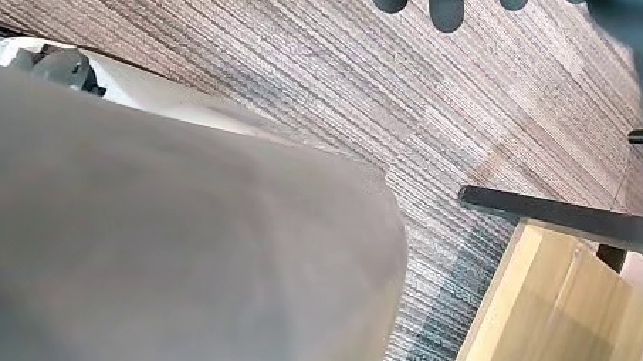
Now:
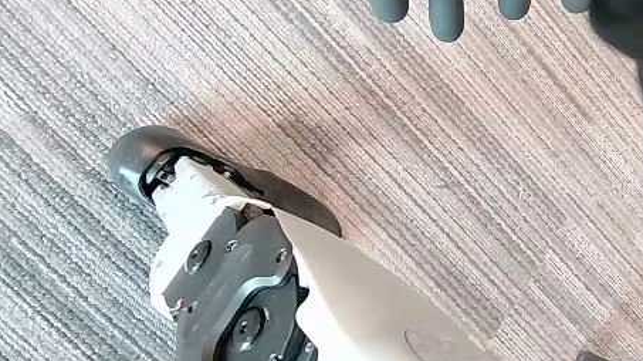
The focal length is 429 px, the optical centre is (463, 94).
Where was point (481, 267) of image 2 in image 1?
[362, 127]
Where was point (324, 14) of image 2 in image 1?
out of view
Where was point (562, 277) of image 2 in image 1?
[443, 128]
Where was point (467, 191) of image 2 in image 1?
[338, 57]
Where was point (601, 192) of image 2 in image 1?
[476, 52]
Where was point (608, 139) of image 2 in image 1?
[481, 2]
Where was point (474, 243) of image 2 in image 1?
[352, 106]
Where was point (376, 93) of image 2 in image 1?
out of view
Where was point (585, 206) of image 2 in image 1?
[461, 65]
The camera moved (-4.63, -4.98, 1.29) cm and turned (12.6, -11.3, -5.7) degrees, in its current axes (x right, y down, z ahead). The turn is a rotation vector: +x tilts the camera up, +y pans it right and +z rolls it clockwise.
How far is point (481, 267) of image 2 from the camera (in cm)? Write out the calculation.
In image 1: (362, 127)
Lens distortion: small
With the camera's turn undone = (362, 127) rotated by (-12.6, 11.3, 5.7) degrees = (439, 217)
Shift in y = 217 - 267 = -50 px
Pixels from centre = 217 - 94 = 123 px
Depth = (focal length * move down - pixels from centre * move ahead) / shift = (429 * (-4.98) - 123 * 1.29) / (-50) = (-2136.42 - 158.67) / (-50) = -2295.09 / (-50) = 45.9 cm
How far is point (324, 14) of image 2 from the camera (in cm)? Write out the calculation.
In image 1: out of view, so can't triangulate
Estimated depth ~ 43.5 cm
